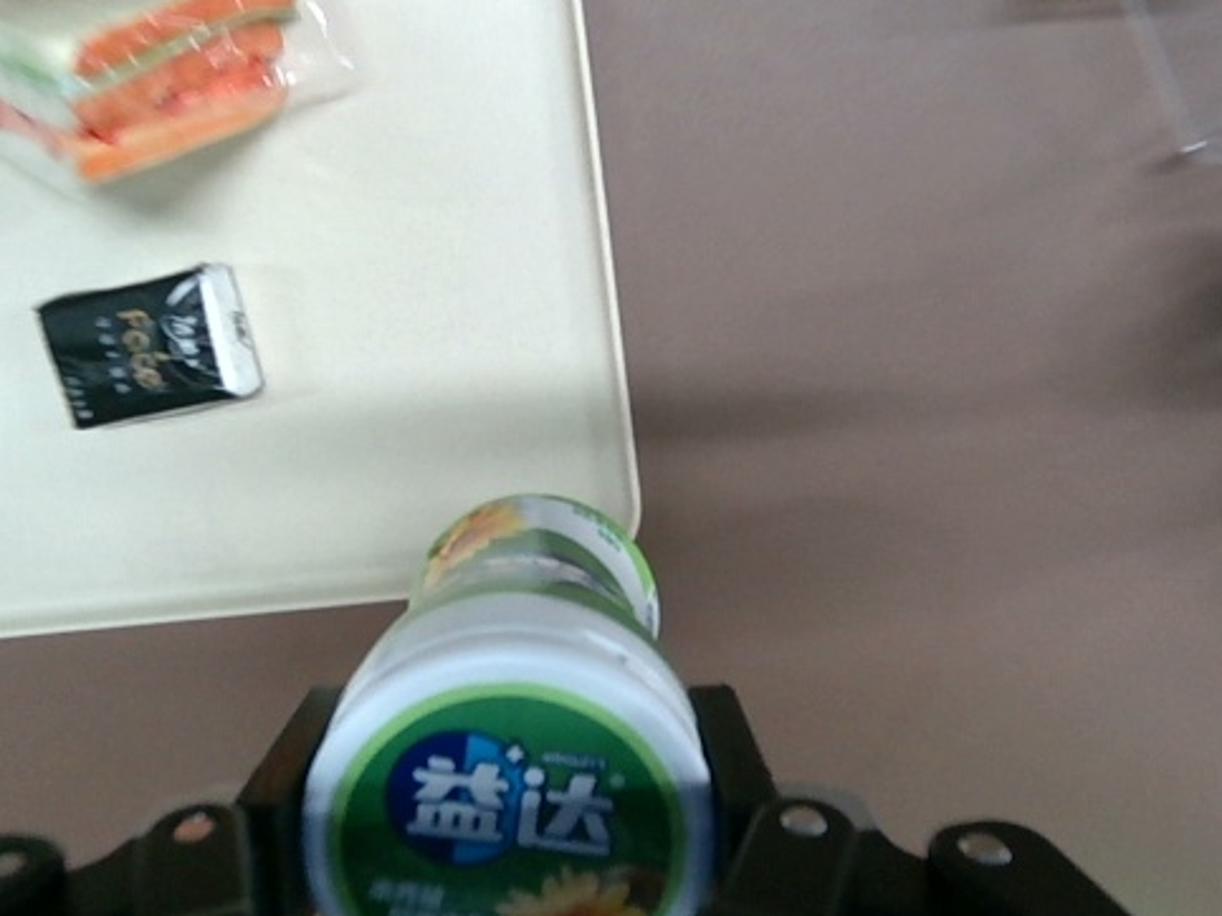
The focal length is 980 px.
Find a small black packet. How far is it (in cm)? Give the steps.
Position in the image: (150, 347)
Edge pixels: (55, 368), (245, 326)
Size in pixels = sqrt((245 - 55)^2 + (368 - 326)^2) = 195 px
Real size: about 7.7 cm
Depth = focal length * real size / size in pixels = 980 * 7.7 / 195 = 38.7 cm
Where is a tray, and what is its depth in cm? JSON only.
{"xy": [408, 229], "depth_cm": 40.3}
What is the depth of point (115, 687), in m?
0.456
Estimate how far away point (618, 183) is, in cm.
39.7
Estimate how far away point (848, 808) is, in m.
0.457
